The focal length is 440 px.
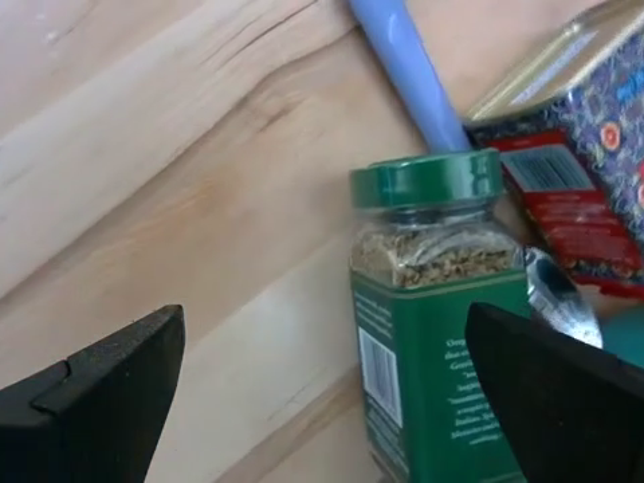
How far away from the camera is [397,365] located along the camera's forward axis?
4.77 inches

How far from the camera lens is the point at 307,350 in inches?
6.06

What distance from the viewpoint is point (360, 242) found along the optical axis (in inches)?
5.55

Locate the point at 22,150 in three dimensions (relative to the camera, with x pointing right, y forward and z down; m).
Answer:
(-0.090, 0.124, -0.027)

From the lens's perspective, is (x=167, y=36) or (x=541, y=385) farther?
(x=167, y=36)

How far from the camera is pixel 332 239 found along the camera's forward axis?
0.154 meters

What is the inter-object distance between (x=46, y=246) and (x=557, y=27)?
0.653 feet

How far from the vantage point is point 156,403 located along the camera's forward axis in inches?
3.38

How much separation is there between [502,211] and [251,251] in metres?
0.096

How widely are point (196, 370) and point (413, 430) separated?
0.072m

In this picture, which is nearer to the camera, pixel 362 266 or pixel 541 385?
pixel 541 385

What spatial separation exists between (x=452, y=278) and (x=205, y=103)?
9.2cm

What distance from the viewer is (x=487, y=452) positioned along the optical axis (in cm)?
12.5

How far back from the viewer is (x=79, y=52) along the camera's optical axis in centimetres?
12.6

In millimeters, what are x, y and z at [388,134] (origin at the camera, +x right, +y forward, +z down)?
(23, 156, -38)

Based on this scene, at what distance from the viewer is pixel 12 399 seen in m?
0.058

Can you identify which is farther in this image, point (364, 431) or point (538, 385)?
point (364, 431)
